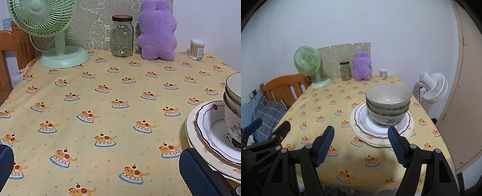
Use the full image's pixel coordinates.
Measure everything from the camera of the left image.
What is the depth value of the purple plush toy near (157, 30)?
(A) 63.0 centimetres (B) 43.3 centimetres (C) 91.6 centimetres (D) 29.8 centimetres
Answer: (A) 63.0 centimetres
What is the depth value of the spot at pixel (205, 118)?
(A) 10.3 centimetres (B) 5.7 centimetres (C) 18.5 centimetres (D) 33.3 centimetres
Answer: (D) 33.3 centimetres
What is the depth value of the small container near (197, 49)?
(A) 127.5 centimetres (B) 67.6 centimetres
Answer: (B) 67.6 centimetres
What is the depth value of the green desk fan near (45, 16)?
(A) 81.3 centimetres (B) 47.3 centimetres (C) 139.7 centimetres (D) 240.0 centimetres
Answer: (B) 47.3 centimetres
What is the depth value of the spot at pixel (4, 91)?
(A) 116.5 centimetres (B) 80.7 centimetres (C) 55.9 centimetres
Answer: (B) 80.7 centimetres
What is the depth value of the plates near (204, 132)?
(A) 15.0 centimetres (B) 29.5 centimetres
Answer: (B) 29.5 centimetres
